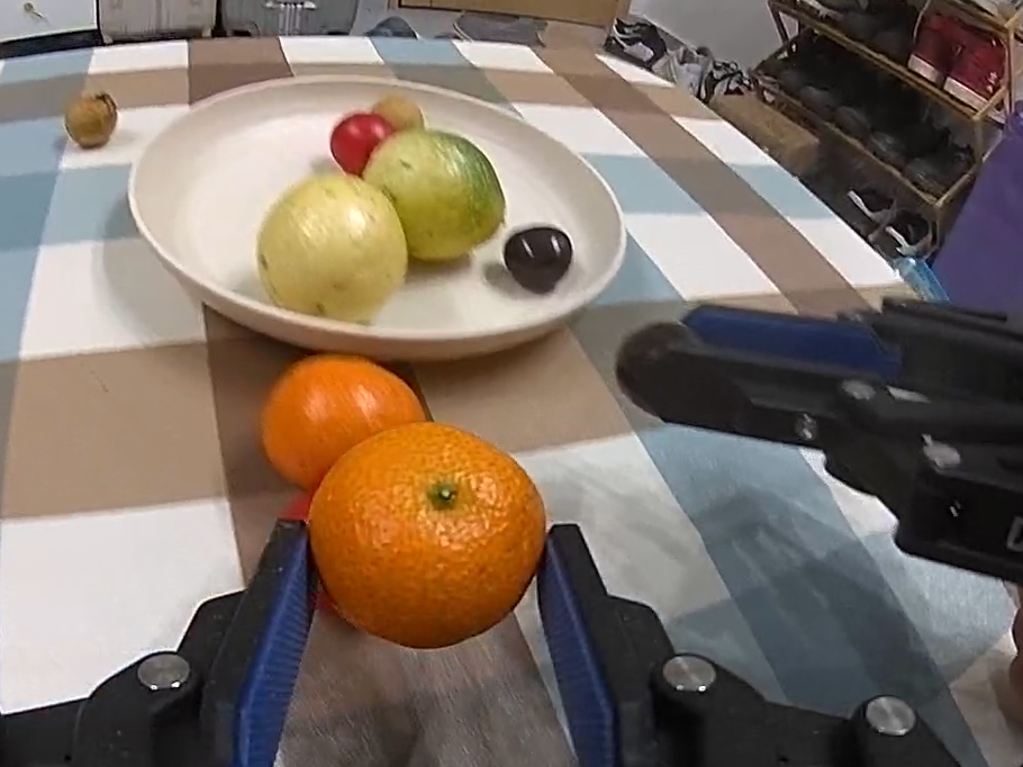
need width of the large orange at (423, 526)
Tell me briefly.
Looks like 4 cm.
What is the distance between the large orange at (423, 526) and the red tomato at (361, 131), measured point to point? Tell me briefly.
roughly 23 cm
